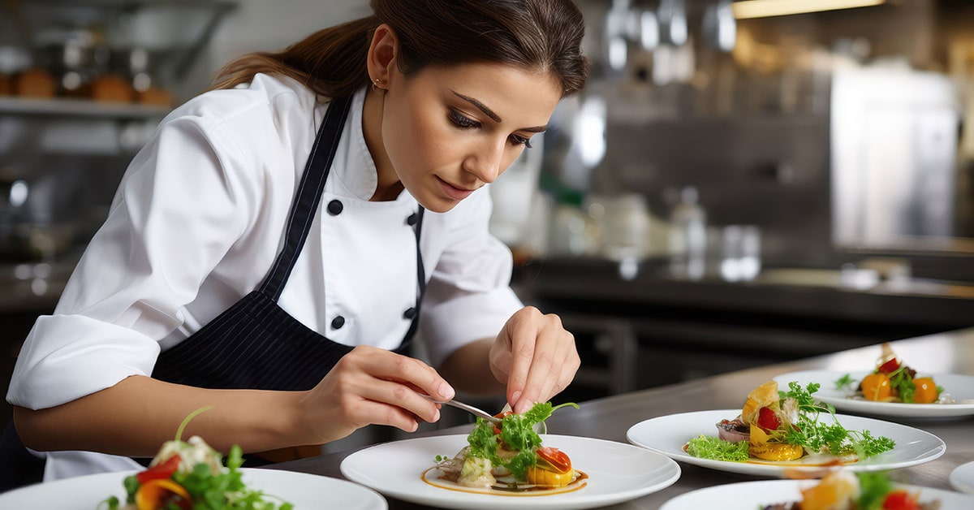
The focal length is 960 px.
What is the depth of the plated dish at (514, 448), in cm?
113.1
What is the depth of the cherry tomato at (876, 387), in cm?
154.5
